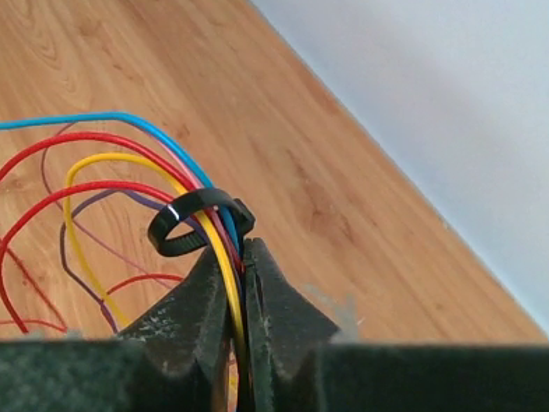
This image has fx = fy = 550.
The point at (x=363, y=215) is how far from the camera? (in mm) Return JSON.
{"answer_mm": 573}
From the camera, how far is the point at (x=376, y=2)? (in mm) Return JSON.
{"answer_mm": 670}
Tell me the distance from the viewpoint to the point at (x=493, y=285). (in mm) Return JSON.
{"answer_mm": 579}
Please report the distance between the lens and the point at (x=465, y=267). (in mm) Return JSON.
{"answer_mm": 581}
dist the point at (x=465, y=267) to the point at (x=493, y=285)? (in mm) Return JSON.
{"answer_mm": 33}
